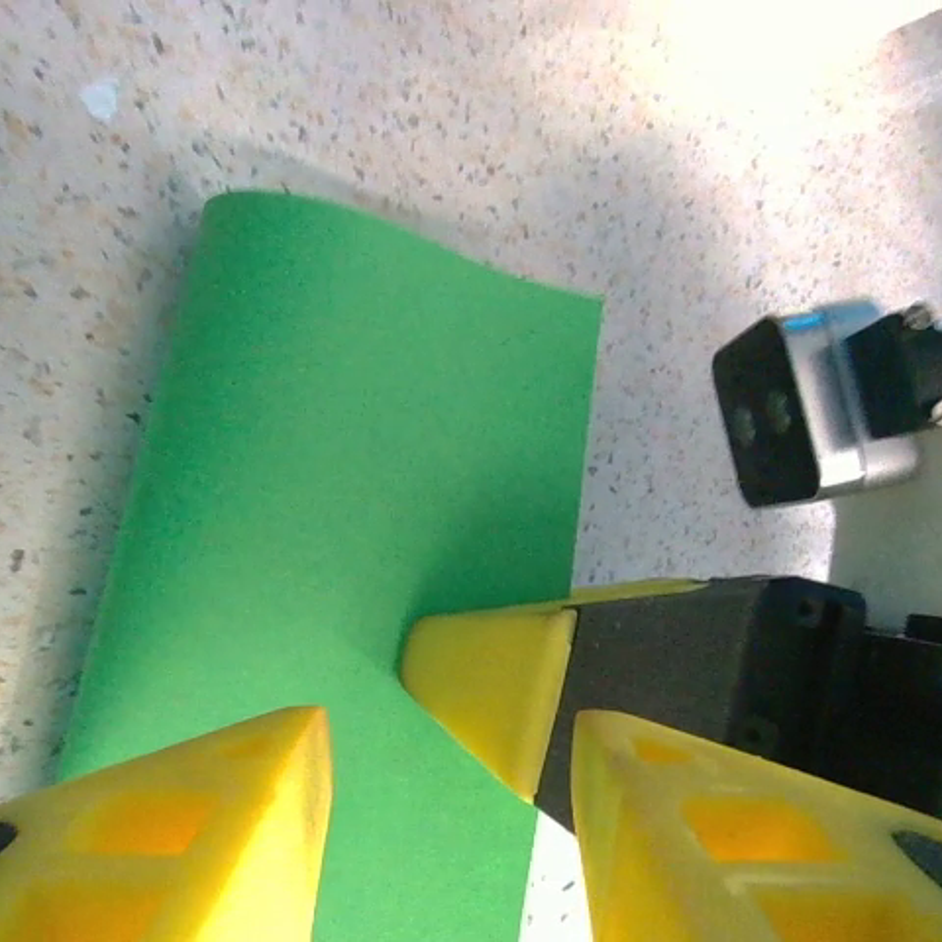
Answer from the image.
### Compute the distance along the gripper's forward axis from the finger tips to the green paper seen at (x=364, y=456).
7.5 cm

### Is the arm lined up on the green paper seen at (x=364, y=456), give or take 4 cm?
yes

